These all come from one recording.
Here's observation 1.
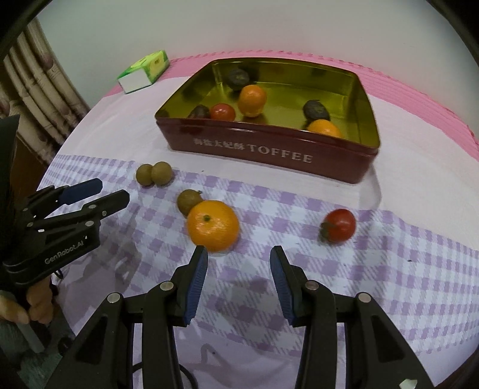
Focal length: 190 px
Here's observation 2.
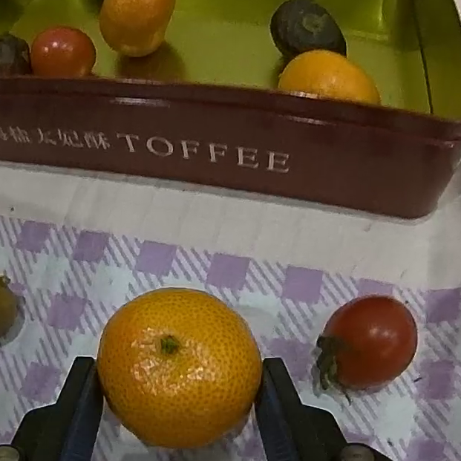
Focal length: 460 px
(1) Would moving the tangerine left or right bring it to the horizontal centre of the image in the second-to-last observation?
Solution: left
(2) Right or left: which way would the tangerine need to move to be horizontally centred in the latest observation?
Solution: right
